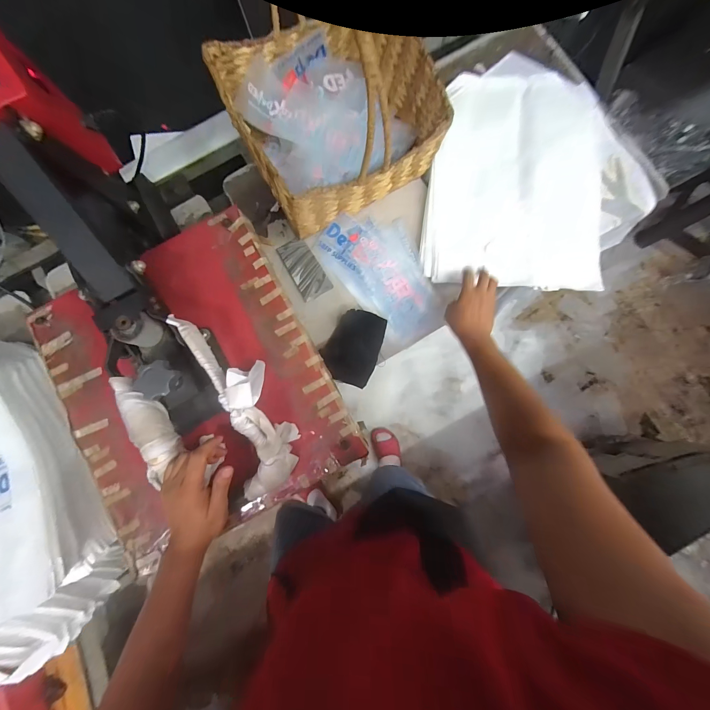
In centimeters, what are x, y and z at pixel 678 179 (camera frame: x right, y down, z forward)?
(150.5, -81.5, 142.8)

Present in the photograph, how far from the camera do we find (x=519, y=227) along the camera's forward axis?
673mm

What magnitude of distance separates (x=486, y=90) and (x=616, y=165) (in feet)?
1.11

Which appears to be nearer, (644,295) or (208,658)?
(208,658)

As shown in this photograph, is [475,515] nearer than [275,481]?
No

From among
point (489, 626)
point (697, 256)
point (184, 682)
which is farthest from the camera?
point (697, 256)

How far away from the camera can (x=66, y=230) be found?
40.8cm

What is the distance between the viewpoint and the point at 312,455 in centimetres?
48.5

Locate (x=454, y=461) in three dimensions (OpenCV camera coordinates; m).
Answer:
(0.452, 0.483, 1.389)

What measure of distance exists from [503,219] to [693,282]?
4.199 ft

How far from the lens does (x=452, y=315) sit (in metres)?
0.58

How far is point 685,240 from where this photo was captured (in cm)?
134.3

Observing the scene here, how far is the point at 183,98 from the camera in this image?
2.393ft

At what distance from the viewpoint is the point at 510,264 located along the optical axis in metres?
0.65

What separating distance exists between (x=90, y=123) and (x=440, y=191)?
63.2 centimetres

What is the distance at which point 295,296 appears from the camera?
0.68m

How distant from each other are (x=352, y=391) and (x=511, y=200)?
0.93m

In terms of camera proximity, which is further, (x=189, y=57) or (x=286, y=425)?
(x=189, y=57)

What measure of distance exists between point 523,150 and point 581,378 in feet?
3.59

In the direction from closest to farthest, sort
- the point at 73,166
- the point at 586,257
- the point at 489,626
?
the point at 489,626
the point at 73,166
the point at 586,257

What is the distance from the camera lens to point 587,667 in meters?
0.17

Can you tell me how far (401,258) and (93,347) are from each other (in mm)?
598

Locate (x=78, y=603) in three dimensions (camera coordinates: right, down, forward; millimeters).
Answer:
(-506, 455, 563)
